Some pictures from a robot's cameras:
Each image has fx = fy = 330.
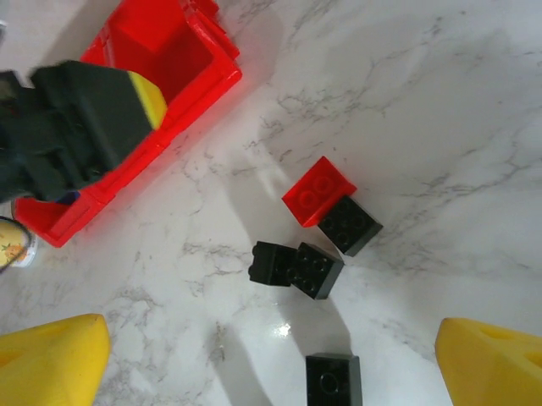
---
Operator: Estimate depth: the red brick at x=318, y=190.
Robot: 25.3 centimeters
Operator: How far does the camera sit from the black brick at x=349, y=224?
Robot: 23.2 centimeters
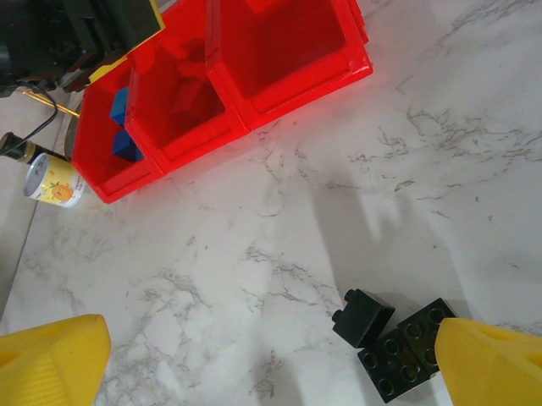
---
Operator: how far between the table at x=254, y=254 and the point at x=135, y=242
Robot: 19.2 centimeters
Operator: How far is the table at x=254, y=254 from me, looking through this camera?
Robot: 30.8 centimeters
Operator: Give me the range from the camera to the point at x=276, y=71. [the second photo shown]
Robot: 35.7 centimeters
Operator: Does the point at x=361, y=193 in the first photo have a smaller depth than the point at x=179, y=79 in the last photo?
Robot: Yes
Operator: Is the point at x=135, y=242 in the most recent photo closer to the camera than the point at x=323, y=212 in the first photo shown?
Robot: No
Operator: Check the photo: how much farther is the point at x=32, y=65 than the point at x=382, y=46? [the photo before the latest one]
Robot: 37.4 centimeters
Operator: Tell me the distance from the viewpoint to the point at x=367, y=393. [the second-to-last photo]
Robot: 22.1 centimeters
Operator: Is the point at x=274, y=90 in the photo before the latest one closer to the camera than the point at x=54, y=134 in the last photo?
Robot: Yes
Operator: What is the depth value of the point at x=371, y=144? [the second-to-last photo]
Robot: 25.8 centimeters
